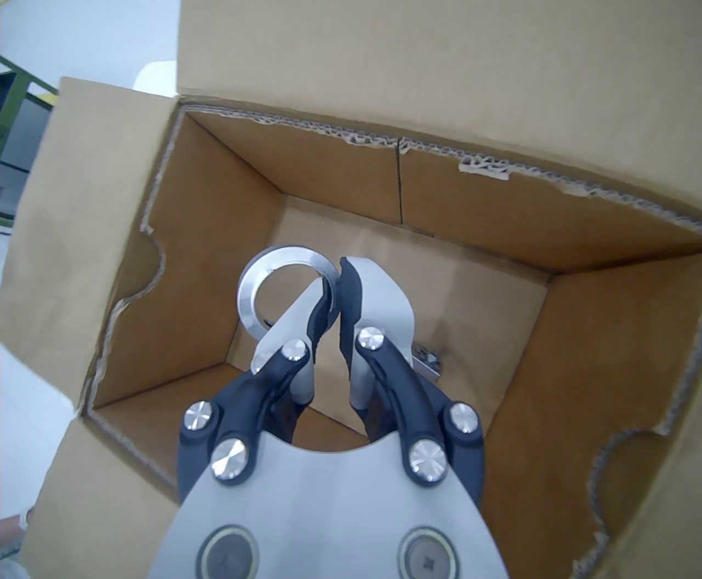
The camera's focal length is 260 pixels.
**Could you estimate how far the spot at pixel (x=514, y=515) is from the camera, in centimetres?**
15.4 cm

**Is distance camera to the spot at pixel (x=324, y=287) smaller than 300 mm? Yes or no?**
Yes

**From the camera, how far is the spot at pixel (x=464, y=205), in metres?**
0.160 m

